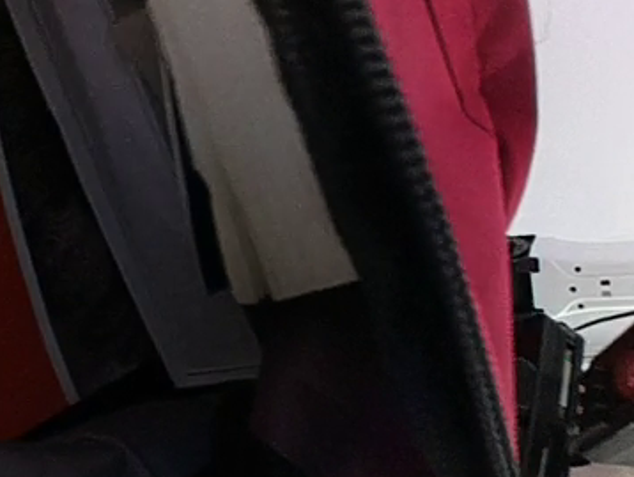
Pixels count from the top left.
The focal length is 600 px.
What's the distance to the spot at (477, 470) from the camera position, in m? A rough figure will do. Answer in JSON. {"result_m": 0.07}
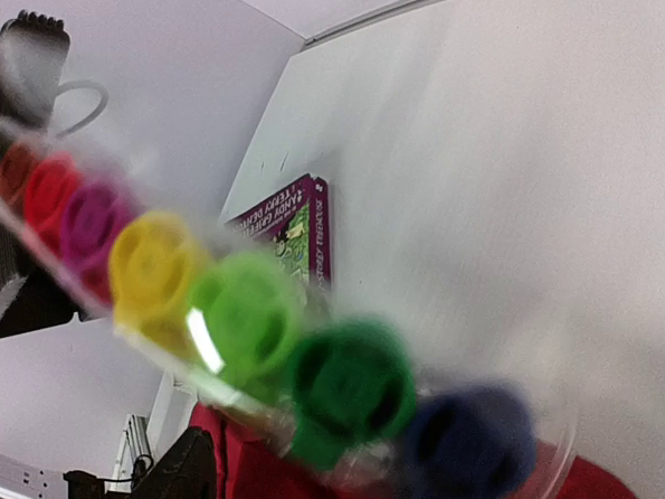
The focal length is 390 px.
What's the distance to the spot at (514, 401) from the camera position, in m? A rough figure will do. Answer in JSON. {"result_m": 0.17}
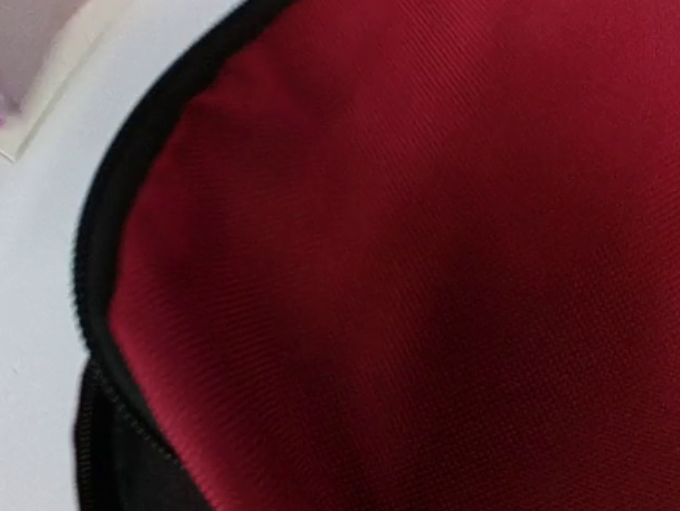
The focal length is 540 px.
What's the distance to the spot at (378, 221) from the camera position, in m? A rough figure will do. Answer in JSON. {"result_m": 0.14}
